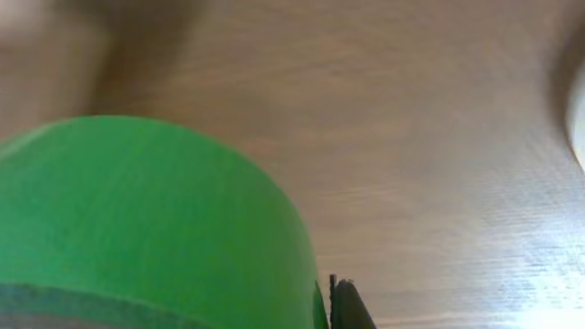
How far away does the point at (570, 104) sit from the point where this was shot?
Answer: 189 mm, roughly.
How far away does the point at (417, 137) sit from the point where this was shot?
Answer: 210 mm, roughly.
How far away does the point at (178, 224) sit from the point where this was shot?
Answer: 66 mm, roughly.
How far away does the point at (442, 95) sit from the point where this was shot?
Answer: 201 mm, roughly.
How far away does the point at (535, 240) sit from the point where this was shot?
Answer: 210 mm, roughly.
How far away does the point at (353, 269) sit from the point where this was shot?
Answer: 238 mm, roughly.
